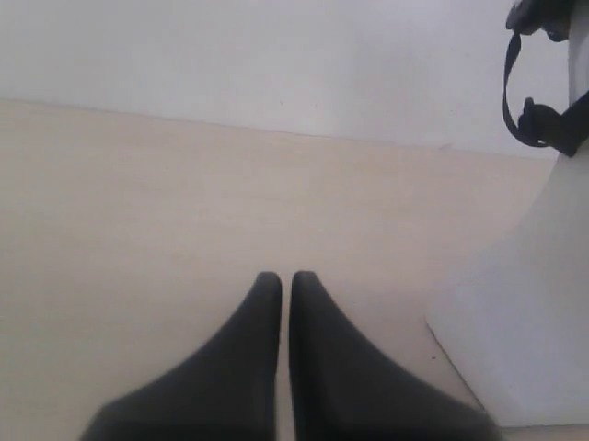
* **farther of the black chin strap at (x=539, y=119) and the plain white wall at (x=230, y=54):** the plain white wall
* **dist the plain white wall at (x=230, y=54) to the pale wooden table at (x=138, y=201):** 27.5 centimeters
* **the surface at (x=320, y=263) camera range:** 44.5 centimeters
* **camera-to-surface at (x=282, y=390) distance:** 31.9 centimeters
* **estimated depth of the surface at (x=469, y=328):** 37.1 centimeters
